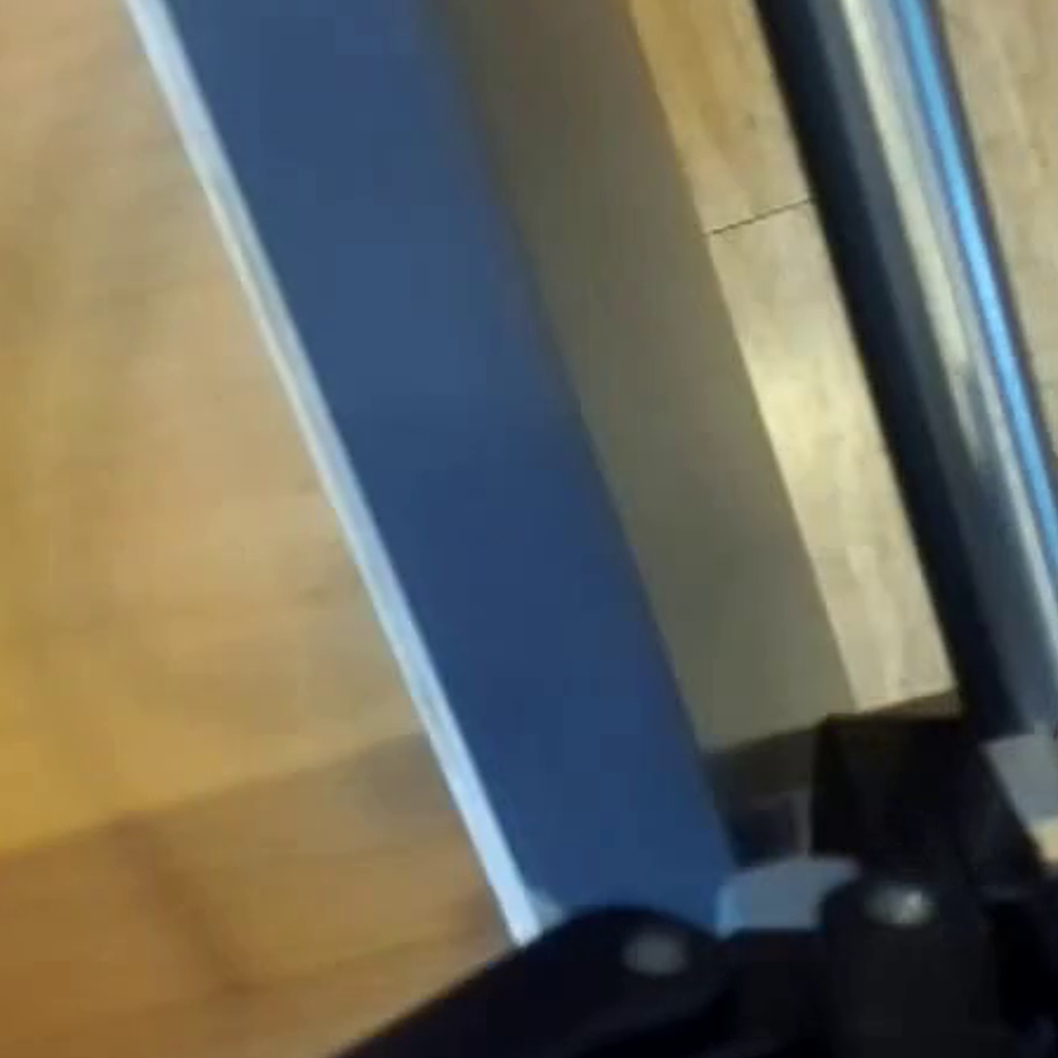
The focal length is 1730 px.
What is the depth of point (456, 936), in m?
0.28
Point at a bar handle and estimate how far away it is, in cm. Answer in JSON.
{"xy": [919, 308], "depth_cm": 15.5}
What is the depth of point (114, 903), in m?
0.29
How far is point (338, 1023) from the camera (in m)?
0.27
